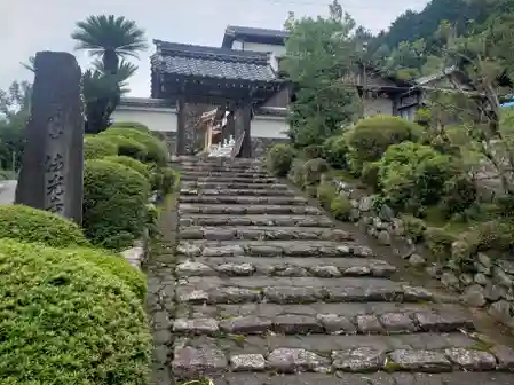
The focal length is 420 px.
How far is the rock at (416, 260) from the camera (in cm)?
552.0
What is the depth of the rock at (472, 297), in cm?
446.5
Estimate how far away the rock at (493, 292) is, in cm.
424.6
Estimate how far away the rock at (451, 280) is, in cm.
486.5
